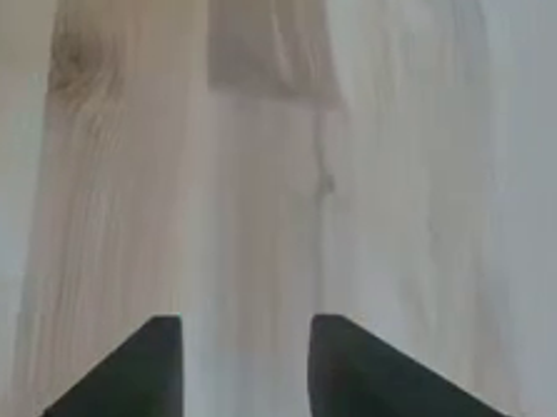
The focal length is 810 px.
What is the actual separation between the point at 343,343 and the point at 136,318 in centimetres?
11.2

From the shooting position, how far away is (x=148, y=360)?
0.09 meters

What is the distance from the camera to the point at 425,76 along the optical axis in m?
0.25

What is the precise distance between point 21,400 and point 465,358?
11.6 centimetres

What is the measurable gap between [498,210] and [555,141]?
3.3 centimetres

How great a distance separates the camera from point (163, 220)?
0.21 meters

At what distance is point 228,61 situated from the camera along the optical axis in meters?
0.23

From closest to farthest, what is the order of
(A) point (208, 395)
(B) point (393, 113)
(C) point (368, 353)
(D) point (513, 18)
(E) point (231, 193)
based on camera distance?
(C) point (368, 353)
(A) point (208, 395)
(E) point (231, 193)
(B) point (393, 113)
(D) point (513, 18)

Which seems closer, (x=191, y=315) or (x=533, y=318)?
(x=191, y=315)

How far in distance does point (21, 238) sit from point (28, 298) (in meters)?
0.02

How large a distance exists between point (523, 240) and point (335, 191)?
0.06 metres

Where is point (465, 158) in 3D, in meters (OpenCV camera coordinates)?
(0.053, -0.014, 0.245)

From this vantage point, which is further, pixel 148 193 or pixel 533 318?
pixel 533 318

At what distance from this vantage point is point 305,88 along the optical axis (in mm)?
237

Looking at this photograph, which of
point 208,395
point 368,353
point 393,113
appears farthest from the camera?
point 393,113

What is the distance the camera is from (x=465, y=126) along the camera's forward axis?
24.9 cm

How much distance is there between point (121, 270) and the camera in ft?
0.67

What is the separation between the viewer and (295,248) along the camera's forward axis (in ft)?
0.72

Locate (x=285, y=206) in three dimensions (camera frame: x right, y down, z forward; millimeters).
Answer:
(1, -1, 223)

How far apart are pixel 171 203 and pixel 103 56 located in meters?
0.05

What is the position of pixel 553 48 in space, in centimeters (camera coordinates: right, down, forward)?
(8.6, -5.1, 27.0)

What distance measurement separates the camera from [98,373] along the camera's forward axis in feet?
0.27

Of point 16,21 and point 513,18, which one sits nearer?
point 16,21
